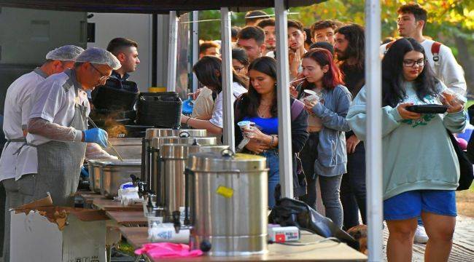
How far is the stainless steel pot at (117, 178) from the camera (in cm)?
1351.7
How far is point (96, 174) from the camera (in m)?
14.10
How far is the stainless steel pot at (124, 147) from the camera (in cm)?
1637.3
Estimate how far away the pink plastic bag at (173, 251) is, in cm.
839.7
